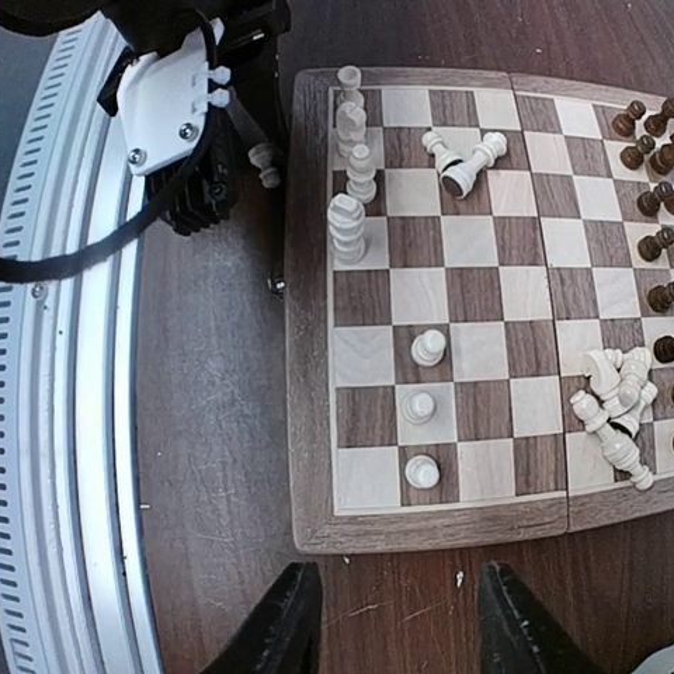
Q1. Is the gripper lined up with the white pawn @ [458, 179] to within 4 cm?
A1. no

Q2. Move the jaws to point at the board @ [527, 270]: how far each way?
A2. Roughly 7 cm to the right and 2 cm up.

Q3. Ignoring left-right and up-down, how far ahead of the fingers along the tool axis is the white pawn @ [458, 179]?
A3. Something like 19 cm.

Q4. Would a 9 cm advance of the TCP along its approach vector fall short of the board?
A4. yes

